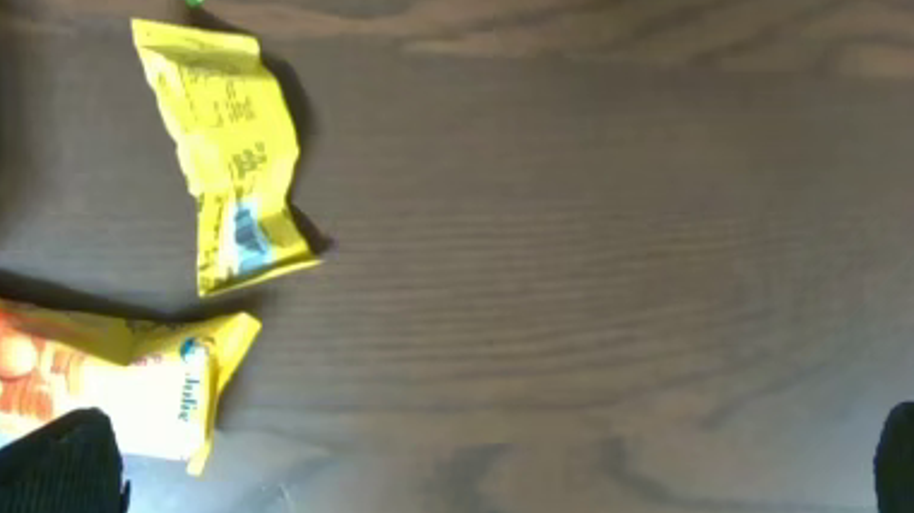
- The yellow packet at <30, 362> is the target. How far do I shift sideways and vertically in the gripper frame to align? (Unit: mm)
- Left 169 mm; down 109 mm.
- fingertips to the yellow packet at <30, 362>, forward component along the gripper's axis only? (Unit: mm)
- 159 mm.
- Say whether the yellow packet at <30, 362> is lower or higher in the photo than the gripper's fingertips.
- Higher.
